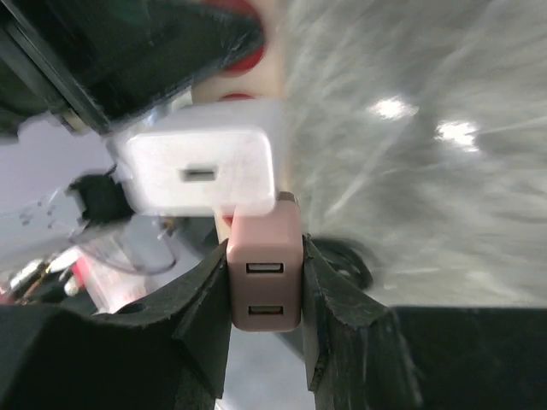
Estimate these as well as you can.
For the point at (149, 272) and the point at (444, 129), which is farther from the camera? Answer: The point at (149, 272) is deeper.
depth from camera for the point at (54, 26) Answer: The depth is 0.134 metres.
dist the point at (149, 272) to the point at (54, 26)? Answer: ~0.782 metres
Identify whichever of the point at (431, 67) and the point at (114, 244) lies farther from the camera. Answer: The point at (114, 244) is farther.
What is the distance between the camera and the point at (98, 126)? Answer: I'd say 0.149 metres.
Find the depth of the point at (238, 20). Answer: 0.140 metres from the camera.
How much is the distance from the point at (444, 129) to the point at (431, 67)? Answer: roughly 0.040 metres
